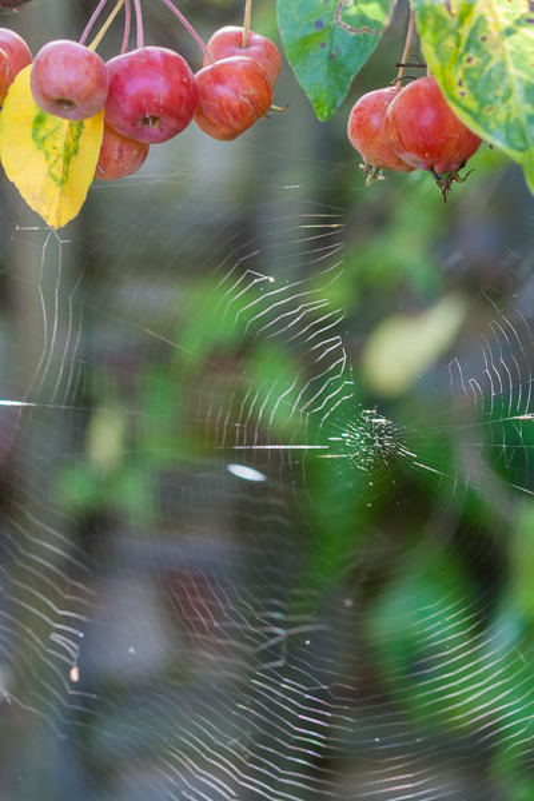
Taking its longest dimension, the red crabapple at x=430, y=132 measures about 0.027m.
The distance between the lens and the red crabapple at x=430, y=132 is 0.263m.
